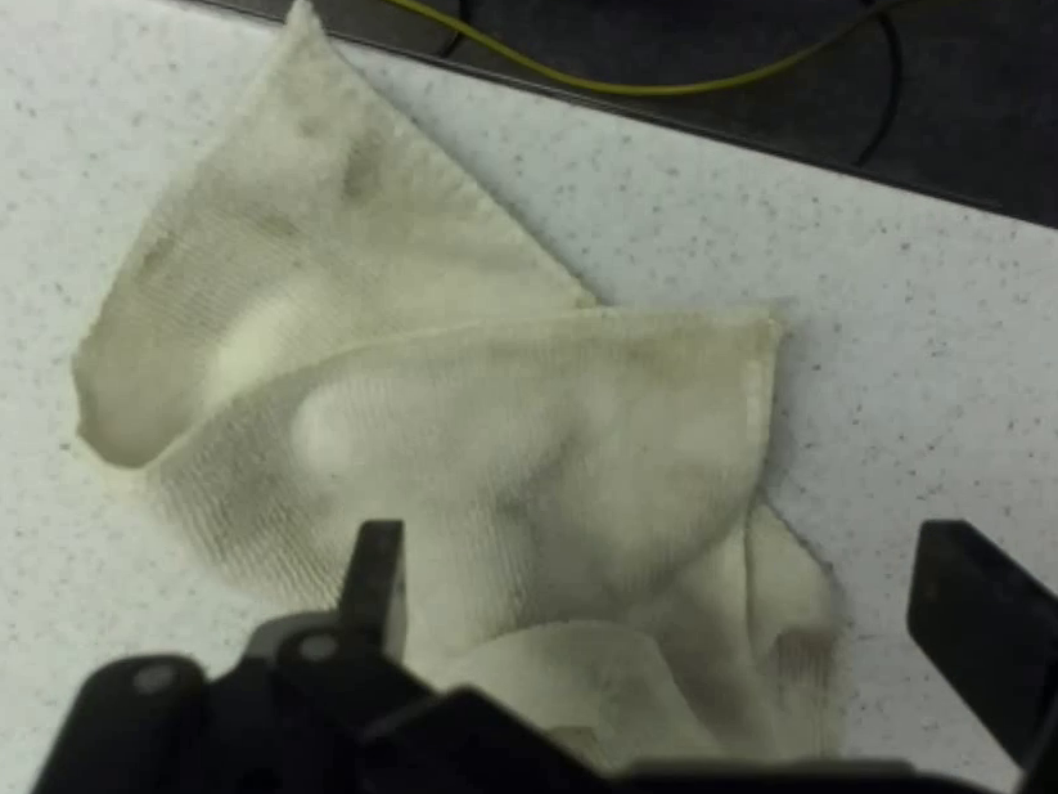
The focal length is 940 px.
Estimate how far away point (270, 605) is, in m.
0.26
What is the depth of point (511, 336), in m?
0.23
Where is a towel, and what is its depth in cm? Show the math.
Position in the image: (350, 362)
Edges: (149, 220), (832, 672)
Apparent size = √((832 − 149)² + (672 − 220)²) = 819 px
Real size ≈ 21.4 cm
Distance from the camera = focal length × real size ÷ apparent size = 940 × 21.4 ÷ 819 = 24.6 cm
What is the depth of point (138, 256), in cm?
21.9
